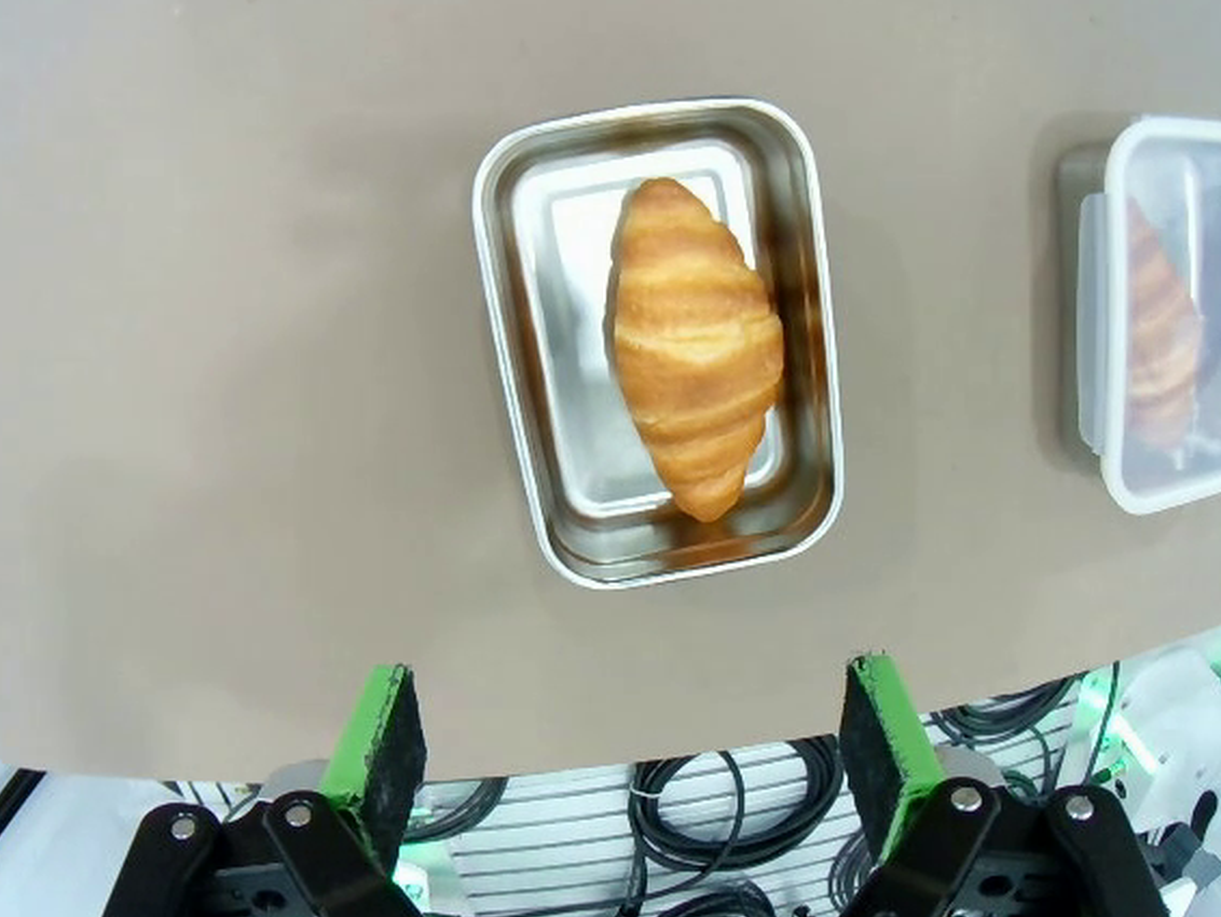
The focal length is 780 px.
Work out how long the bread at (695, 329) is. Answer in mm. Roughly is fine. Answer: around 136 mm
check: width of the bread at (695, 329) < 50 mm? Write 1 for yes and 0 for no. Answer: 0
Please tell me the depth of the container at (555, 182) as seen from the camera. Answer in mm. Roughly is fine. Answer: around 315 mm
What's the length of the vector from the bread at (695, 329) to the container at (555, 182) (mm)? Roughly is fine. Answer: around 90 mm
